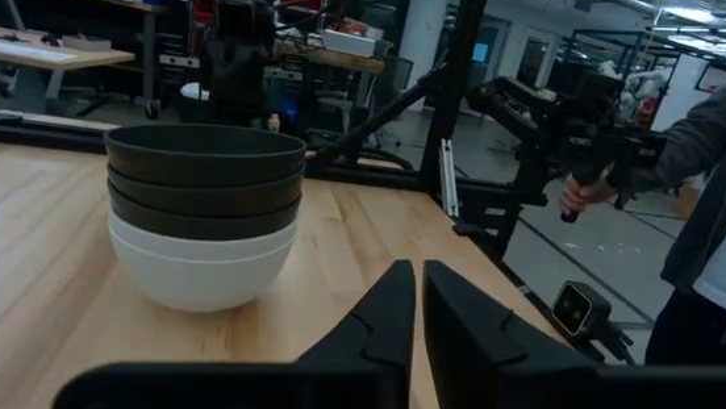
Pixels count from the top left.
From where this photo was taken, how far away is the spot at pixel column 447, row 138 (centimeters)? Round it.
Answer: Its depth is about 80 centimeters.
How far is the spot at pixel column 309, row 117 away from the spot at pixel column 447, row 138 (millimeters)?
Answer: My estimate is 2546 millimeters.
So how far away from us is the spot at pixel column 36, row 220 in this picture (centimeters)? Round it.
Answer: 44 centimeters, roughly.
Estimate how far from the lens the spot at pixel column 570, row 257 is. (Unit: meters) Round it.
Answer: I'd estimate 2.56 meters.
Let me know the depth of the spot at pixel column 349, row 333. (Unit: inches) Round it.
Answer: Its depth is about 3 inches.
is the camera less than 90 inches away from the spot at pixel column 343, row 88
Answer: no
